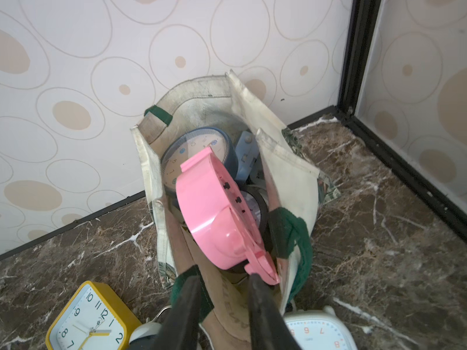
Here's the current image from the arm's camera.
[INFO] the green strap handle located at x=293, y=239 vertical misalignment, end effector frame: 24 millimeters down
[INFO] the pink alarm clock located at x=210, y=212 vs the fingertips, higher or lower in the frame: higher
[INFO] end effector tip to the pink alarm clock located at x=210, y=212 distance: 76 millimeters
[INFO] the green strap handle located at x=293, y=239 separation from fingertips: 79 millimeters
